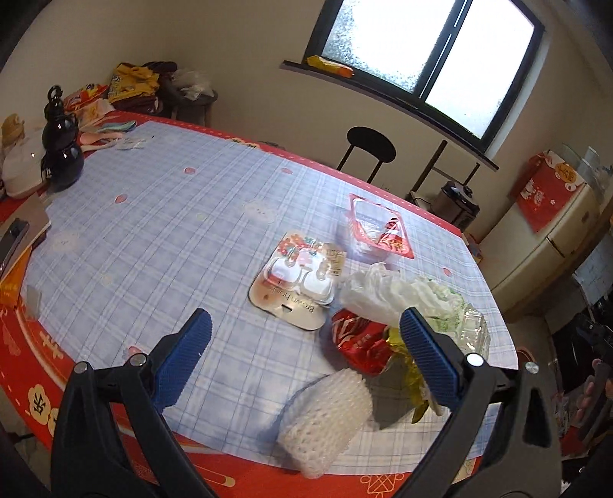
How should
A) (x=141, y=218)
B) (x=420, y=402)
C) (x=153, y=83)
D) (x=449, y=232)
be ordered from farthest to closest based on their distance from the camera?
(x=153, y=83) → (x=449, y=232) → (x=141, y=218) → (x=420, y=402)

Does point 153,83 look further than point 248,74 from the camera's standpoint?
No

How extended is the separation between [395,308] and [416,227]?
0.385m

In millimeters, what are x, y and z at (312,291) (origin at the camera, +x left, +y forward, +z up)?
(-8, 325, -63)

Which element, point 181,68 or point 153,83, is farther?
point 181,68

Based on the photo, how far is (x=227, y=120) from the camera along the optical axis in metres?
1.204

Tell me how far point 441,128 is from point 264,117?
1.082 m

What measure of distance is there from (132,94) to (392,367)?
3.869 ft

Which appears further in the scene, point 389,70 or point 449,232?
point 389,70

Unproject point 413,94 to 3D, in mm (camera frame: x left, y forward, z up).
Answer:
(-667, 1137, 947)

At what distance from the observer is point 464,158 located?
1260mm

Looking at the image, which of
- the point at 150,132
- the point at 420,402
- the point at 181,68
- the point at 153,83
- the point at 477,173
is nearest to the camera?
the point at 420,402

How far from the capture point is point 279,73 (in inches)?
39.93

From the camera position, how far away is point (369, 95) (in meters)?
1.081

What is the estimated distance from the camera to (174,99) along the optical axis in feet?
2.684

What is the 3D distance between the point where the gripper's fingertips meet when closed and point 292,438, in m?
0.152

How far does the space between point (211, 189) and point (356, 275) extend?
312mm

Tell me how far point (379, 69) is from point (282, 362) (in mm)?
1497

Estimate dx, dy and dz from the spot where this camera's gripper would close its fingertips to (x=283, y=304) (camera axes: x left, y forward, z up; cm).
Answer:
(3.1, 17.9, -4.4)

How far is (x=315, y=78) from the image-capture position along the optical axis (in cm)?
103.3

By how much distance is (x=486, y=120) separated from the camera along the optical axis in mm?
1161

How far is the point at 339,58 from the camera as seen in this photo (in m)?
1.026

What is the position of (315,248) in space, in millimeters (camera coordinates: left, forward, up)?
(-14, 402, -3)

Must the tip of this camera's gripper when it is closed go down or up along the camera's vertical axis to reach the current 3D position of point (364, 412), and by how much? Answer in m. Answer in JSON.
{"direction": "down", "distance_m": 0.146}

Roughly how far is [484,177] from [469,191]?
0.430 meters

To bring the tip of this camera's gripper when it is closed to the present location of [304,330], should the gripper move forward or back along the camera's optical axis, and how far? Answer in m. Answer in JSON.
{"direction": "forward", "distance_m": 0.168}

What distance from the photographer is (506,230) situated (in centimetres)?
132.0
